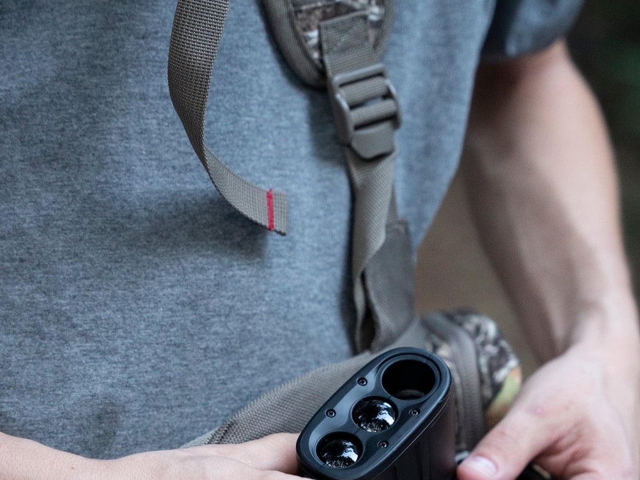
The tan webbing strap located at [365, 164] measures 2.2 cm across.
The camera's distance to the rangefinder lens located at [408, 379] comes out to 59.0 cm.
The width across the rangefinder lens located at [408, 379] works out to 2.4 cm.
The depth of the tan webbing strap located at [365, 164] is 64.4 cm.
